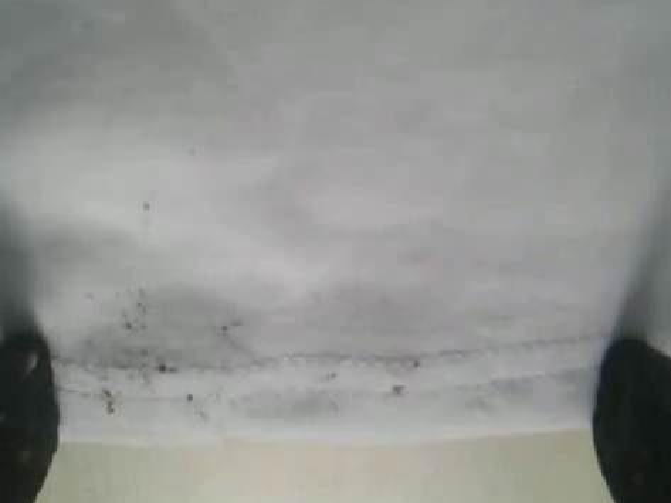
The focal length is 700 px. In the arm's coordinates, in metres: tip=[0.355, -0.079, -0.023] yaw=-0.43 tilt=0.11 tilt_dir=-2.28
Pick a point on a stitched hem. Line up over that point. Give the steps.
Stitched hem: pixel (329, 379)
Spot straight below the gripper: (323, 381)
Offset right in the picture ≈ 0.001 m
Offset up in the picture ≈ 0.003 m
Picture right, in the arm's axes = (cos(yaw), sin(yaw)) = (cos(-0.43), sin(-0.43)) = (0.909, -0.417)
Picture up, in the arm's axes = (-sin(yaw), cos(yaw)) = (0.417, 0.909)
Move = offset right × picture right + offset up × picture up = 0.001 × (0.909, -0.417) + 0.003 × (0.417, 0.909) = (0.002, 0.002) m
New position = tip + move = (0.355, -0.079) + (0.002, 0.002) = (0.357, -0.077) m
Length of the move = √(0.002² + 0.002²) = 0.003 m
Lined up before moving (within 0.02 m)? 0.003 < 0.02, so yes
